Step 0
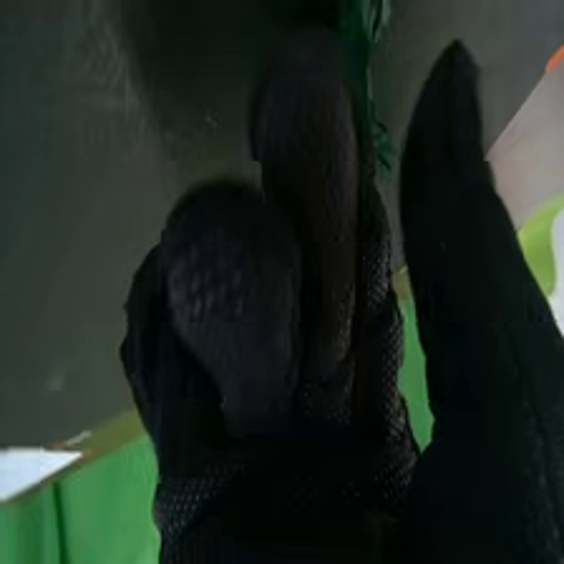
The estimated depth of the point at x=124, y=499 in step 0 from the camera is 1181 millimeters.
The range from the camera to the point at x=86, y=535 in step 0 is 1147 millimeters.
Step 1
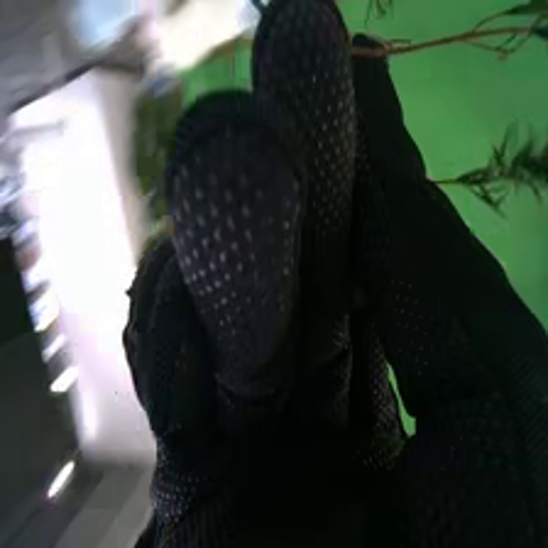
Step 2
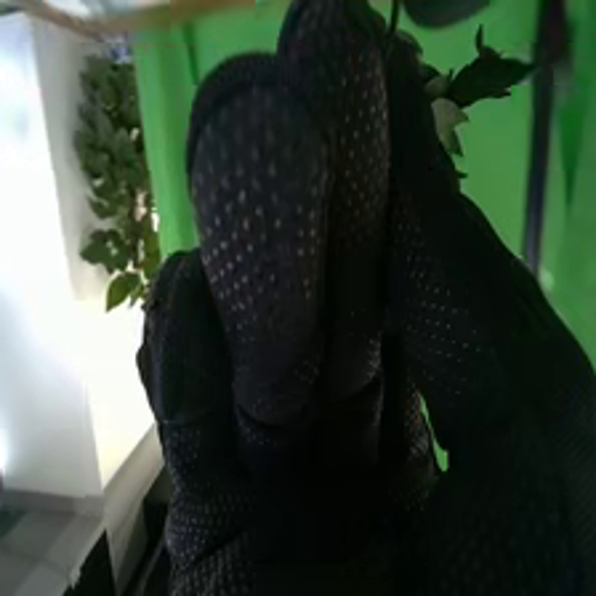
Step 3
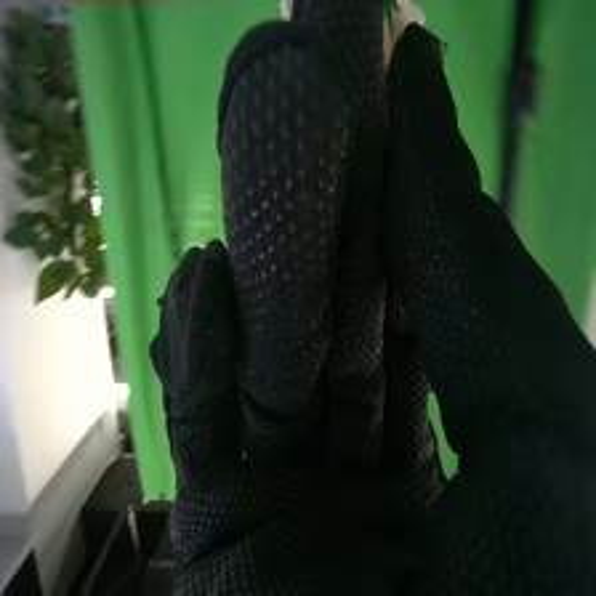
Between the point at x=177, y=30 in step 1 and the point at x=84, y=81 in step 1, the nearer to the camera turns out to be the point at x=177, y=30 in step 1.
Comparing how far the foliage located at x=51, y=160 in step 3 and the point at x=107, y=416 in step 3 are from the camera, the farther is the point at x=107, y=416 in step 3.
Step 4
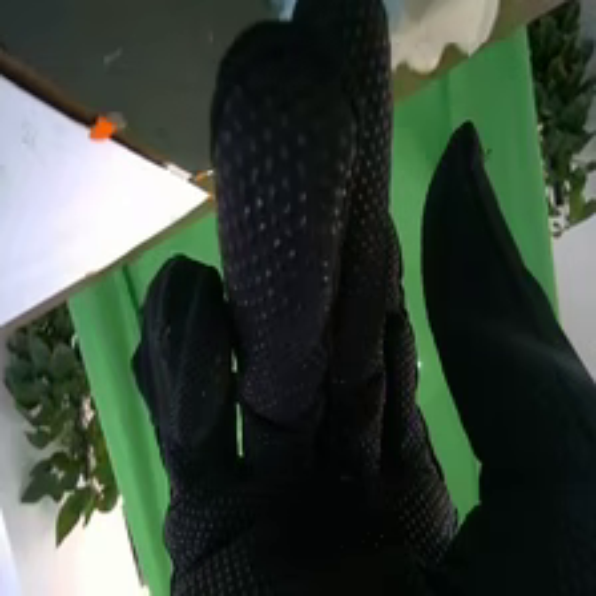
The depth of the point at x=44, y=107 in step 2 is 2360 millimeters.
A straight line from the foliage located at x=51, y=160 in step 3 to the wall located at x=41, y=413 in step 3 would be 1241 millimeters long.
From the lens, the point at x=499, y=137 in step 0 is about 217 millimeters away.
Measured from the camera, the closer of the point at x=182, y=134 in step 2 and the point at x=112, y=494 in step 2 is the point at x=182, y=134 in step 2.
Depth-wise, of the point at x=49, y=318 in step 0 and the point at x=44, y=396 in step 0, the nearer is the point at x=49, y=318 in step 0.
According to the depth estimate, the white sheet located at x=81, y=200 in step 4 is 203 millimeters from the camera.
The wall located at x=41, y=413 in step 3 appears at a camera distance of 2604 millimeters.
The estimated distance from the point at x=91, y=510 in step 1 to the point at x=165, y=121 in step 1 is 2443 millimeters.
